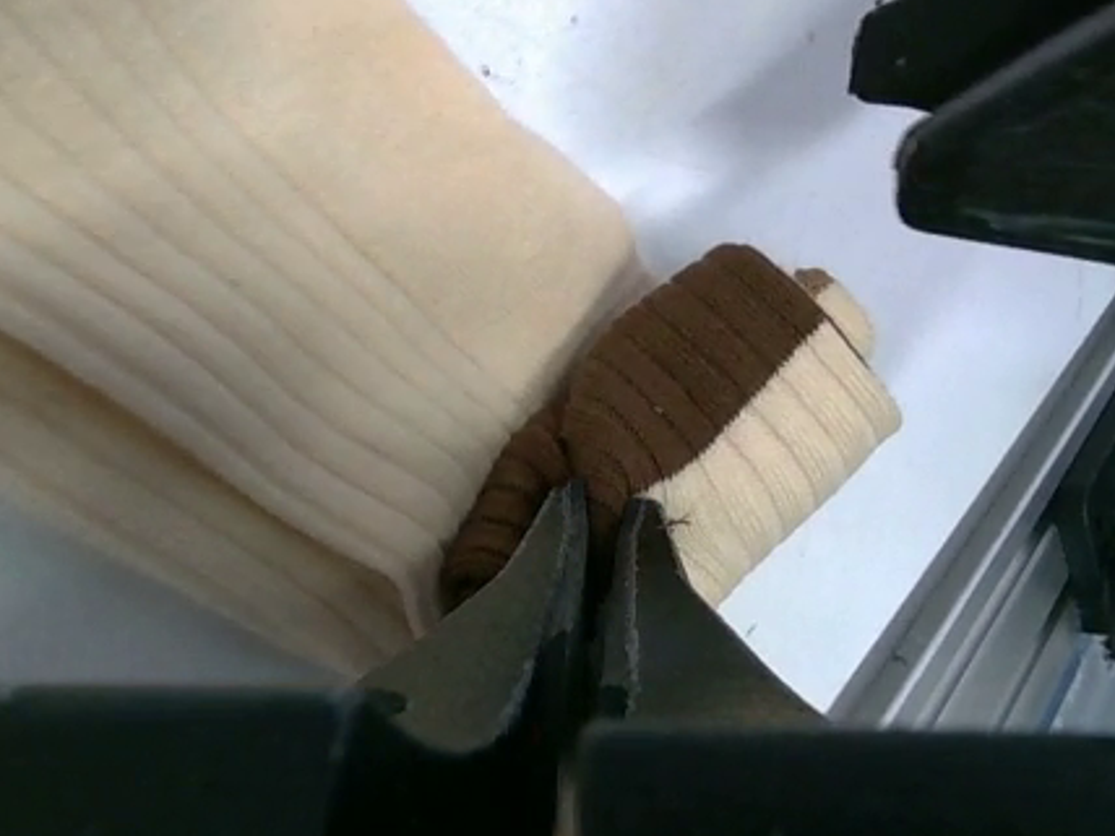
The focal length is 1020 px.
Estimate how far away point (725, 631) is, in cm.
9.5
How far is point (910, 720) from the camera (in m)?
0.257
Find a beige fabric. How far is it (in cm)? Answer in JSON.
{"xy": [139, 110], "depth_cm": 11.4}
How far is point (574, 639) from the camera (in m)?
0.094
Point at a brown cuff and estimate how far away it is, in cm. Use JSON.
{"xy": [728, 402], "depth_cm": 14.9}
